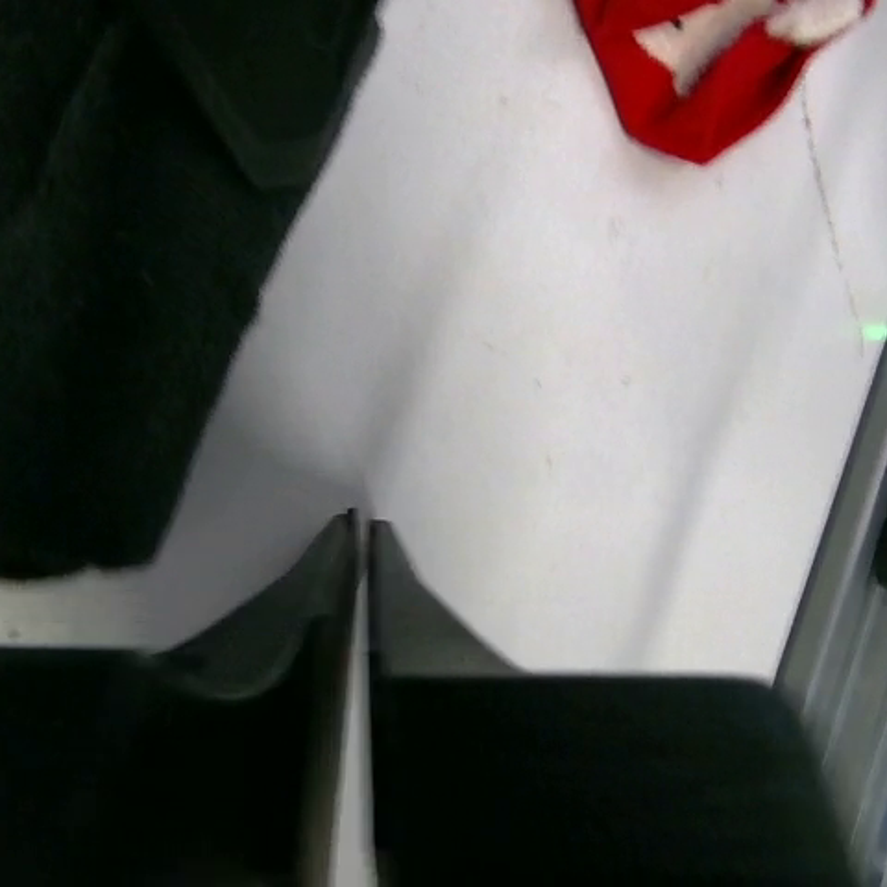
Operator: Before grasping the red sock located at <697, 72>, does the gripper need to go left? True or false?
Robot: false
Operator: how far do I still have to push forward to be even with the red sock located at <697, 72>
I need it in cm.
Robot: Roughly 11.3 centimeters.
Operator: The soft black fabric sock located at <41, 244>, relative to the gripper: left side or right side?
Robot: Left, as far as I can tell.
